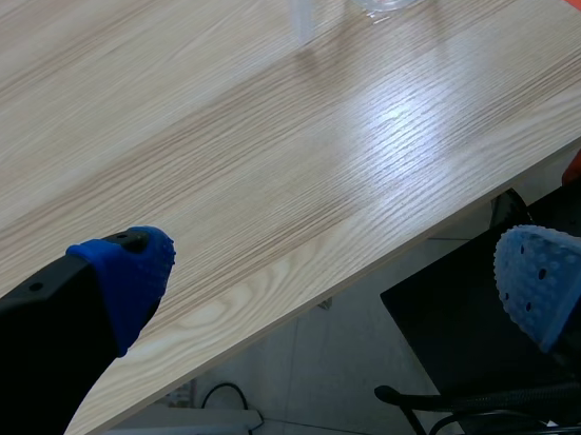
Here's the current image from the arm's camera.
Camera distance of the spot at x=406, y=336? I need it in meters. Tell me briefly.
Looking through the camera, the spot at x=406, y=336 is about 0.470 m away.

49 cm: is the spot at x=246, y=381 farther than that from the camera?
yes

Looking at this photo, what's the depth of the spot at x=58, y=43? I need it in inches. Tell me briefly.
The range from the camera to the spot at x=58, y=43 is 18.4 in.

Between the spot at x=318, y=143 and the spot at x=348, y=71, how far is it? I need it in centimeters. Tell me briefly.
The distance separating the spot at x=348, y=71 and the spot at x=318, y=143 is roughly 7.1 cm.

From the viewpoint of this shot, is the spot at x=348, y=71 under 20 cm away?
no

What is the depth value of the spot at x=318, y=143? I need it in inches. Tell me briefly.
The spot at x=318, y=143 sits 12.4 in from the camera.

